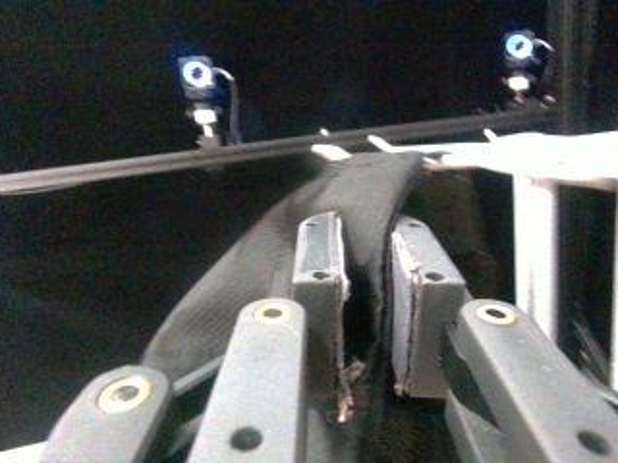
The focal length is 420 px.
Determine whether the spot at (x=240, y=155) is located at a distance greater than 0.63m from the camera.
Yes
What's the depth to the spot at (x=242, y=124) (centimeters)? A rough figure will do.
Around 117cm
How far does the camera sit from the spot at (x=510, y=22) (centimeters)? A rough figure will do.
Around 126cm
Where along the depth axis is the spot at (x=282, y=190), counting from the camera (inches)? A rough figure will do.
Around 49in
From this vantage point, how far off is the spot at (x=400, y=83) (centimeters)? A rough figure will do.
Around 124cm
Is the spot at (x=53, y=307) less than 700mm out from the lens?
No
